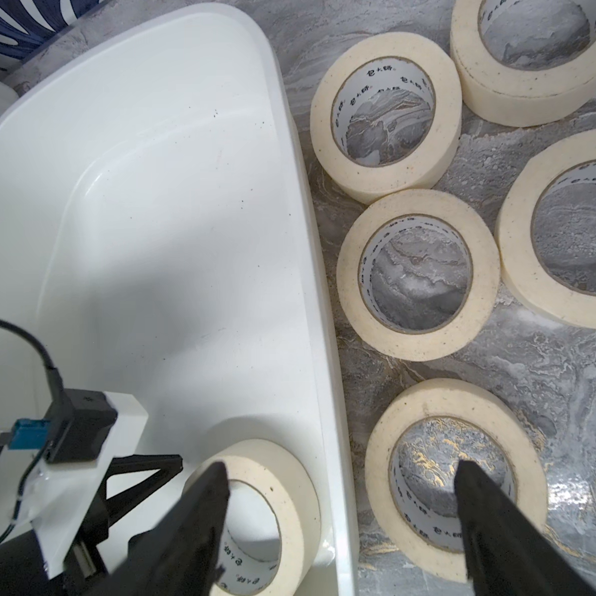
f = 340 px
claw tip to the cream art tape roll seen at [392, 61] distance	27.4 centimetres
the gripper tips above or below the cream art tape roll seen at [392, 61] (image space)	below
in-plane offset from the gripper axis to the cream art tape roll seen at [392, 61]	3.4 centimetres to the right, 11.9 centimetres up
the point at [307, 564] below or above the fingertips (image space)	below
